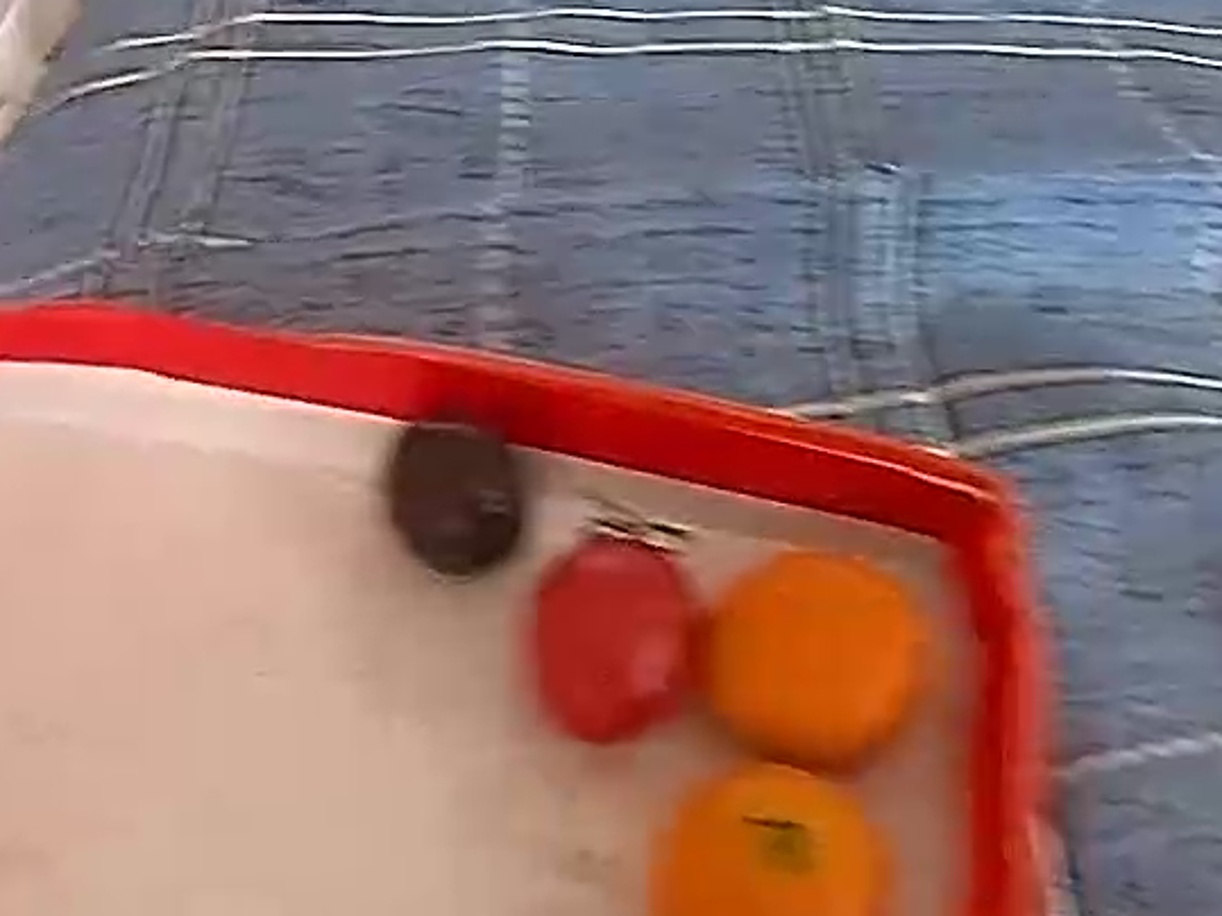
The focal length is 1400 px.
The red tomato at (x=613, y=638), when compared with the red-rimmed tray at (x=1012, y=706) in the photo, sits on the left.
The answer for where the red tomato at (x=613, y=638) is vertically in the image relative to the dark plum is down.
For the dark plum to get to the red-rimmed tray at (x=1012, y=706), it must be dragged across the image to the right.
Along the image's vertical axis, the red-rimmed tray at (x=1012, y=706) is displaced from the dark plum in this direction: down.
